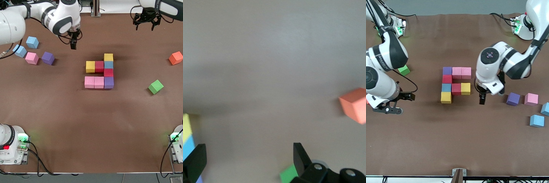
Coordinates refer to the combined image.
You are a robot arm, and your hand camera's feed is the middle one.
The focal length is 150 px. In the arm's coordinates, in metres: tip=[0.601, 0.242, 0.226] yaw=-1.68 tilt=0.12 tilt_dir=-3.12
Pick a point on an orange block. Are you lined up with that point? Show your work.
Orange block: at (361, 105)
Going straight down, the gripper lands at: (253, 94)
Error right in the image ≈ 0.258 m
Error up in the image ≈ -0.017 m
Image right, in the arm's axes = (cos(yaw), sin(yaw)) = (cos(-1.68), sin(-1.68)) = (-0.109, -0.994)
Image up, in the arm's axes = (-sin(yaw), cos(yaw)) = (0.994, -0.109)
Move = error right × image right + error up × image up = 0.258 × (-0.109, -0.994) + (-0.017) × (0.994, -0.109) = (-0.045, -0.255) m
Goal = tip + move = (0.601, 0.242) + (-0.045, -0.255) = (0.556, -0.013) m
Distance to move = √((-0.045)² + (-0.255)²) = 0.259 m
Lined up (within 0.02 m)? 0.259 ≥ 0.02, so no
